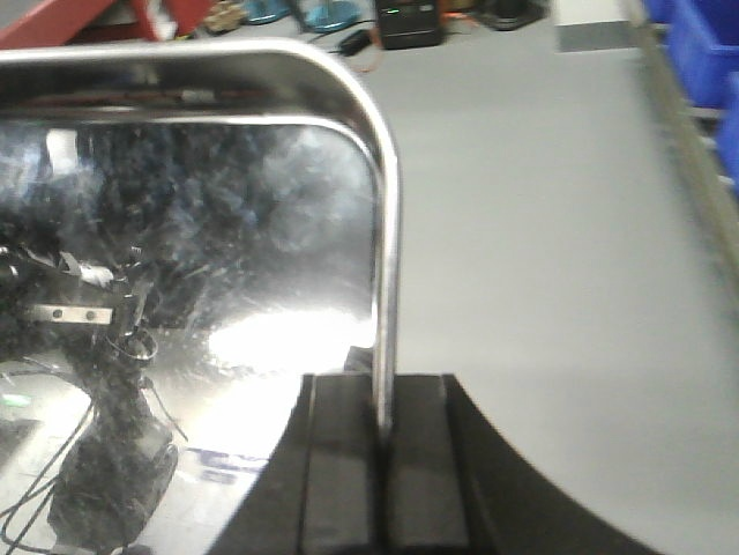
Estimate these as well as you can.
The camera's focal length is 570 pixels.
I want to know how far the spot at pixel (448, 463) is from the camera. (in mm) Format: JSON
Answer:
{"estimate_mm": 92}
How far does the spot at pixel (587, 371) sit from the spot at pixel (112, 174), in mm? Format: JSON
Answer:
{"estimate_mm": 1271}
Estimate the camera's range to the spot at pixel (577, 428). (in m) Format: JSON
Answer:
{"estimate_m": 1.159}
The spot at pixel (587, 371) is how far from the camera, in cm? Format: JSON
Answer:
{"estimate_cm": 129.5}
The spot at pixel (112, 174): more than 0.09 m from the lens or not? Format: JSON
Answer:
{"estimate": true}
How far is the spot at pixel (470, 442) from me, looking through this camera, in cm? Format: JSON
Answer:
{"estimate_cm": 9.3}
